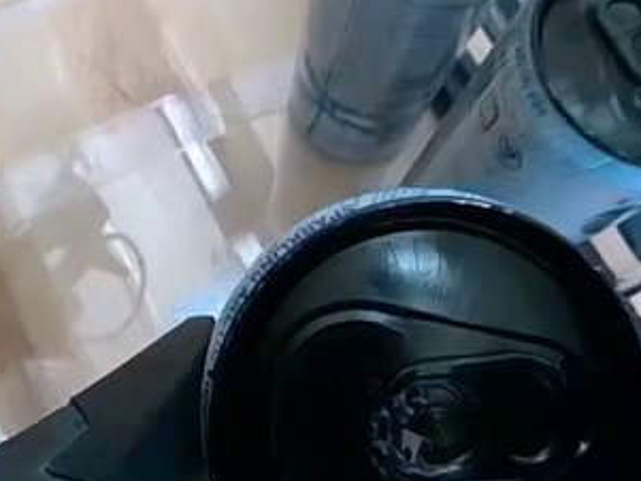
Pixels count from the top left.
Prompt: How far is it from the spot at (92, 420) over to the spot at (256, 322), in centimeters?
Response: Looks like 2.4 cm.

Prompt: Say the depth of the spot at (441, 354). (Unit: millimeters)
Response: About 86 mm from the camera.

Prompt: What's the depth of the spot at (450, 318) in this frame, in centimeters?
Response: About 8.7 cm from the camera.

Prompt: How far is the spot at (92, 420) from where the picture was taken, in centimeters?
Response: Its depth is about 7.1 cm.

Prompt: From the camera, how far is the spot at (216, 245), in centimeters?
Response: It's about 28.6 cm away.

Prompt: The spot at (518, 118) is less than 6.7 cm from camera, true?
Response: no

